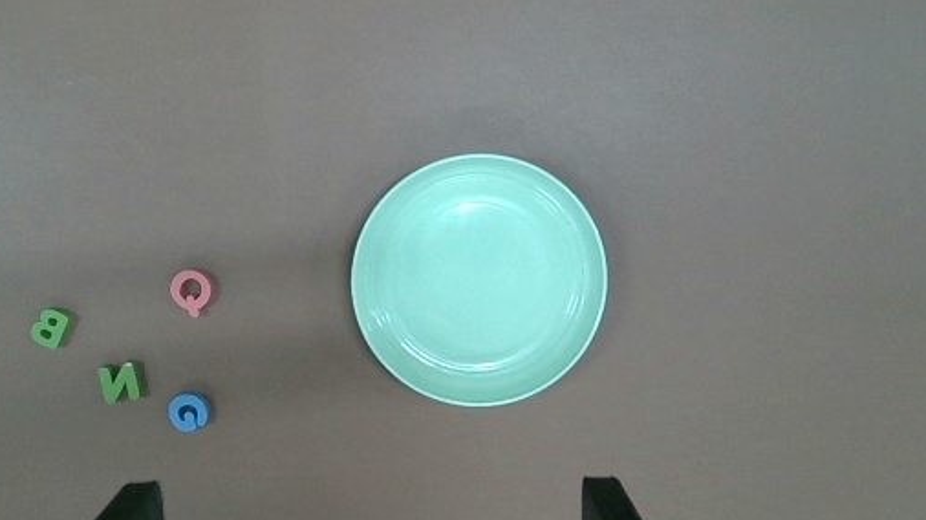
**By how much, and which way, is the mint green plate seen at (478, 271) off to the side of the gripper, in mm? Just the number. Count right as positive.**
+62

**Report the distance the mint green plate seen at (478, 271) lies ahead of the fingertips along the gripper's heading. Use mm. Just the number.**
407

